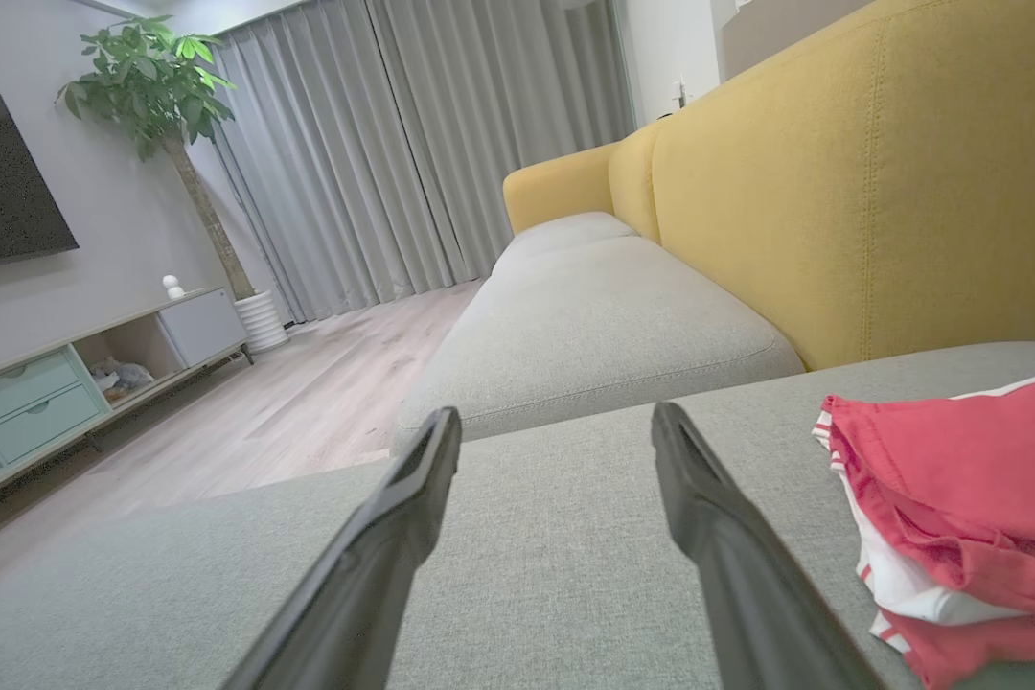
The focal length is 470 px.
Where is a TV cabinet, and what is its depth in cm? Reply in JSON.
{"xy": [52, 383], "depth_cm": 173.4}
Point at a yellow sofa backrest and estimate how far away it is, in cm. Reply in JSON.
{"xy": [875, 181], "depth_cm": 45.4}
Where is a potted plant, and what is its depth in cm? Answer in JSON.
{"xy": [167, 85], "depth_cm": 249.2}
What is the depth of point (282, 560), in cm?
33.3
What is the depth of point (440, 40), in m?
3.144
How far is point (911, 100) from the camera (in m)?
0.419
